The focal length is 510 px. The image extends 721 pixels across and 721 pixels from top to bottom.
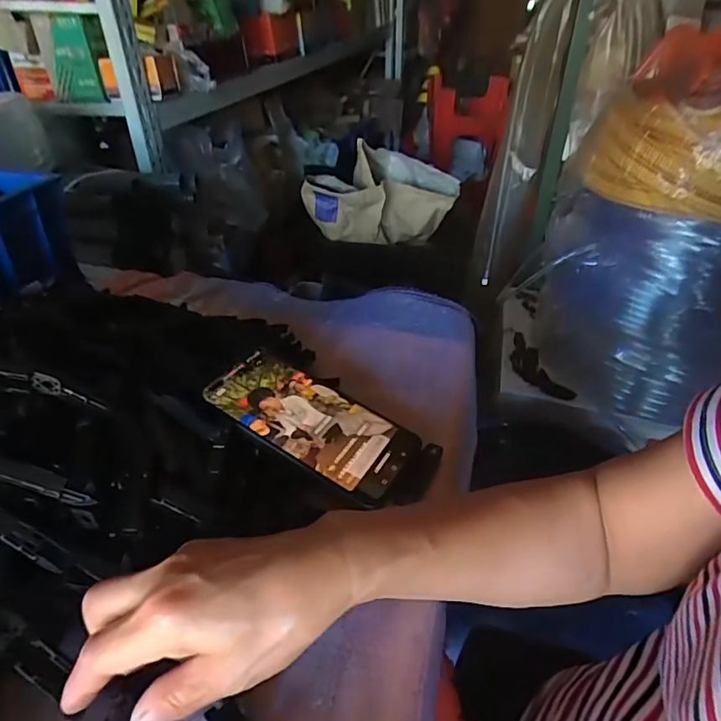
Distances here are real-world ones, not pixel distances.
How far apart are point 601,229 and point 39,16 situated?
3.143ft

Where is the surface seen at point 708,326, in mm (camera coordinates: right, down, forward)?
(481, -47, 708)

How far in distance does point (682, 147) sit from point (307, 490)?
0.589 meters

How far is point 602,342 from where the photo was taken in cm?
81.1

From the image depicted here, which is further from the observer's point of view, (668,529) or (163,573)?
(668,529)

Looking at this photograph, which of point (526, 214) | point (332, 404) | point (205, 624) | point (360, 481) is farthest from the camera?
point (526, 214)

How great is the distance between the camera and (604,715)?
30.0cm

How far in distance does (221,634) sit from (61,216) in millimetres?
517

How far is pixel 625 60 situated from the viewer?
32.37 inches

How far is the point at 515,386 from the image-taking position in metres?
0.823

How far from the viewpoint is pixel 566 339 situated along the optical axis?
0.829m

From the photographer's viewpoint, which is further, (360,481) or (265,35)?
(265,35)

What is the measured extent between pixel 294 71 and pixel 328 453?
131.1cm

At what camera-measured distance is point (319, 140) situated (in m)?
1.721

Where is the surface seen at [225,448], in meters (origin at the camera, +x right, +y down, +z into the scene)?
(-0.094, 0.061, 0.359)

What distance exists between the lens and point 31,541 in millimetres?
283

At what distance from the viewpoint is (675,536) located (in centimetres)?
27.1

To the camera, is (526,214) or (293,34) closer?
(526,214)

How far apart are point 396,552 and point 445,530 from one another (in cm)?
3.5

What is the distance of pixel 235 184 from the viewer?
114.5 centimetres

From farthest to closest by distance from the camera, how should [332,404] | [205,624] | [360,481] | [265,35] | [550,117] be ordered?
[265,35] → [550,117] → [332,404] → [360,481] → [205,624]

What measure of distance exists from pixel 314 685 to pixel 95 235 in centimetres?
67.8

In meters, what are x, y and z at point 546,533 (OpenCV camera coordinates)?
(0.107, 0.100, 0.294)
